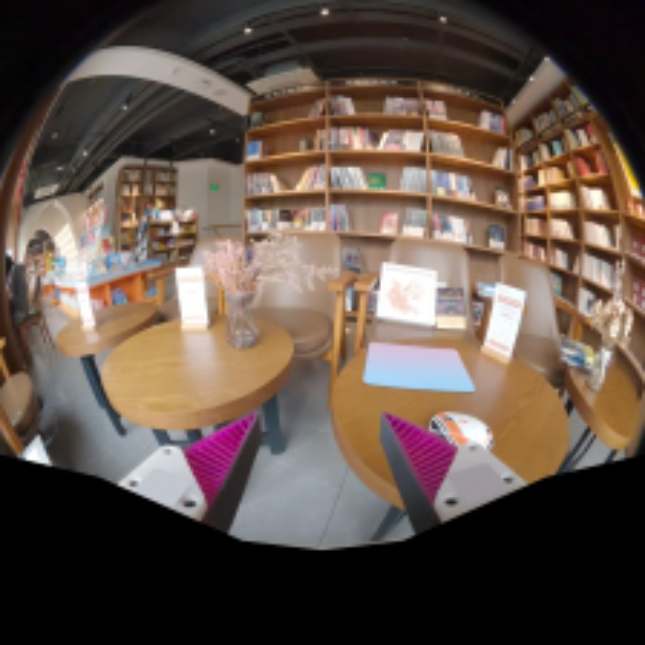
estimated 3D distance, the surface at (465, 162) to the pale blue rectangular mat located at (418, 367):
78.0 inches
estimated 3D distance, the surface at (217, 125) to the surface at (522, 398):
208.0 inches
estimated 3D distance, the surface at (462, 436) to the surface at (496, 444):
3.6 inches
